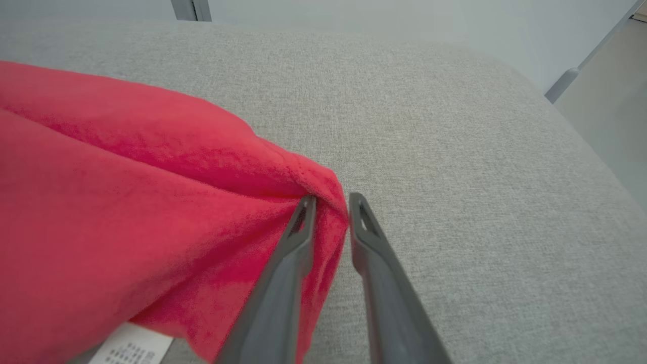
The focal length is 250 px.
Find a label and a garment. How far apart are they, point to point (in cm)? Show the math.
Label: at (134, 349), depth ≈ 10.0 cm
Garment: at (127, 202), depth ≈ 11.0 cm
Offset in the image plane ≈ 6.1 cm
Depth offset = 11.0 − 10.0 = 1.0 cm
Distance = √(offset in the image plane² + depth offset²) = √(6.1² + 1.0²) = 6.2 cm
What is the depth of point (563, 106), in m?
0.73
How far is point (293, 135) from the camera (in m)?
0.18
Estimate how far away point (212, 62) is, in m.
0.22
